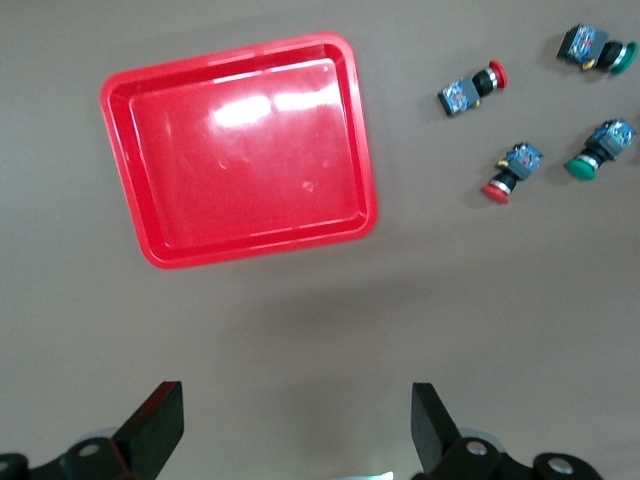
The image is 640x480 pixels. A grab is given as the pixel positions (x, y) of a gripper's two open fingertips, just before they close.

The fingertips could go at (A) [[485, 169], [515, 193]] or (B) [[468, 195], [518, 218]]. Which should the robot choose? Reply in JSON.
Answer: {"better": "A", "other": "slips"}

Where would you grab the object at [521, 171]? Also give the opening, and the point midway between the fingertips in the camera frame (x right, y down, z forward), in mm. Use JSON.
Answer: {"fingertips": [[489, 158], [524, 183]], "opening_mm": 60, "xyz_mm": [249, -99, 521]}

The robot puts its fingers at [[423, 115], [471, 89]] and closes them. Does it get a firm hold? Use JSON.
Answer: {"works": false, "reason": "finger_hits_object"}

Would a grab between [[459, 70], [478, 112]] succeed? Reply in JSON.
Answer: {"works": true}

